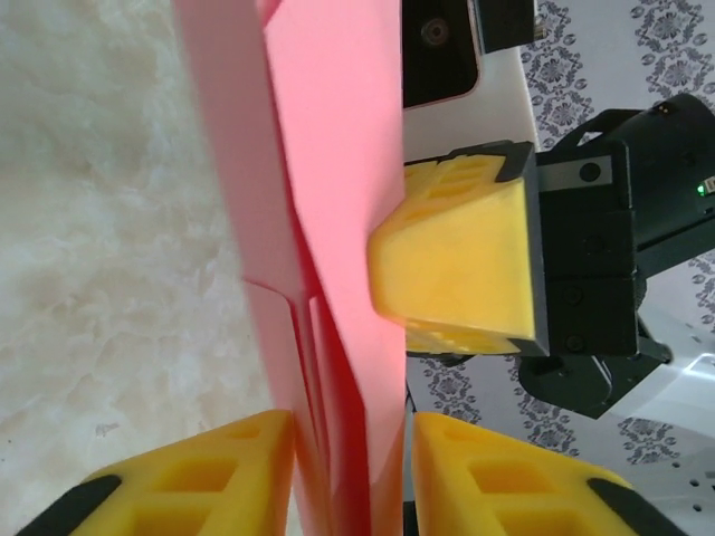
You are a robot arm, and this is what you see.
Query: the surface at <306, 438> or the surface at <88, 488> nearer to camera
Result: I'd say the surface at <88, 488>.
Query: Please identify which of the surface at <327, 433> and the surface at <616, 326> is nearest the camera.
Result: The surface at <327, 433> is nearer the lens.
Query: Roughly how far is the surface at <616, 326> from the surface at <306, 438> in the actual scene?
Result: It comes to 9.3 cm.
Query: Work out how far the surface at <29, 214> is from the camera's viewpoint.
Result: Looks like 22.6 cm.
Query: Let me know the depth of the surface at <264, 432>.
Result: 7.9 cm.
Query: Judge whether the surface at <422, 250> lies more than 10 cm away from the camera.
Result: No.
